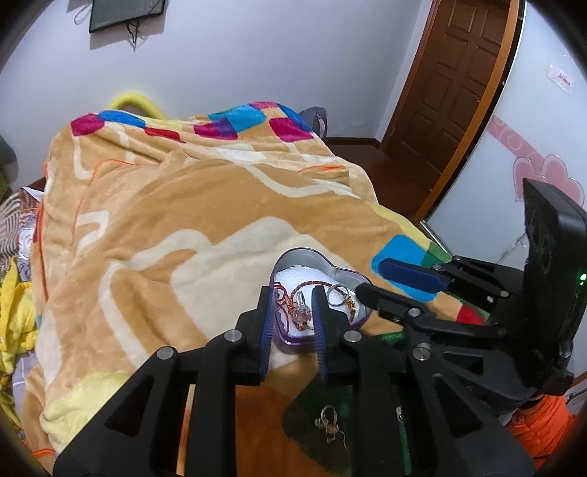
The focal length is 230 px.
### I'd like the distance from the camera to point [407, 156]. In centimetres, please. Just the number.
174.6

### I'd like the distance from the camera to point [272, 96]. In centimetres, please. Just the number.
123.4

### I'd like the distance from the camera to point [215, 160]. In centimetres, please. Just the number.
30.2

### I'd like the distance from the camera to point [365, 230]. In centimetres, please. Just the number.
29.7

